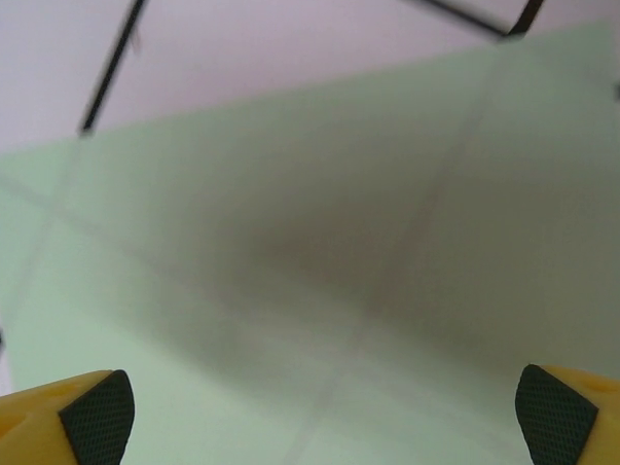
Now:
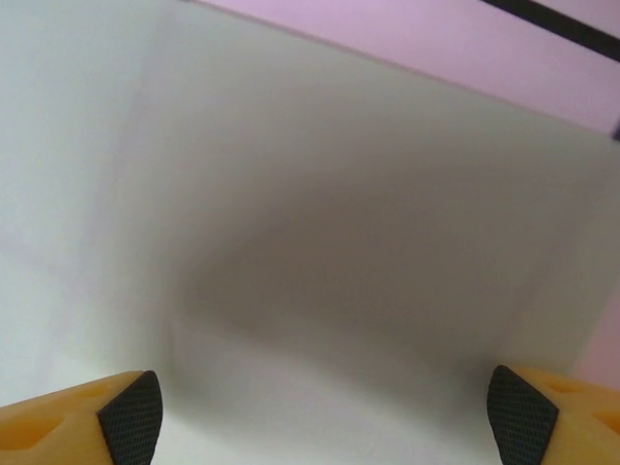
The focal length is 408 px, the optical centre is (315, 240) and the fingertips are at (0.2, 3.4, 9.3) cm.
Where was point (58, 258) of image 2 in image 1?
[45, 190]
